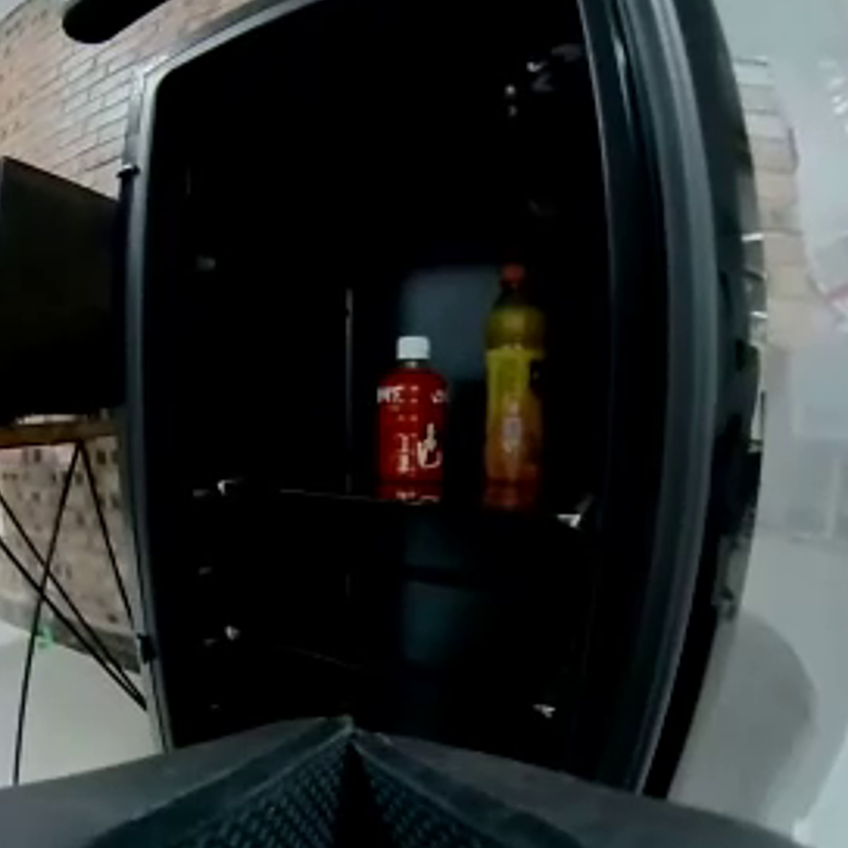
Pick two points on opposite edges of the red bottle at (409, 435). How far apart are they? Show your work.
Physical span ≈ 15.0 cm
Edge pixels: (406, 498), (415, 334)
Span in the image = √((415 - 406)² + (498 - 334)²) = 164 px
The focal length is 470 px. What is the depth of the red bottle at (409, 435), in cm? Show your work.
Distance from the camera = focal length · physical span / span in the image = 470 · 15.0 / 164 = 43.0 cm
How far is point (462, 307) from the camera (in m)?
0.49
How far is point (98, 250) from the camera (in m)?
0.87
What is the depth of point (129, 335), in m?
0.32
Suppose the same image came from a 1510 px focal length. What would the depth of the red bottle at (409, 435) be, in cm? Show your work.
Distance from the camera = focal length · physical span / span in the image = 1510 · 15.0 / 164 = 138.1 cm
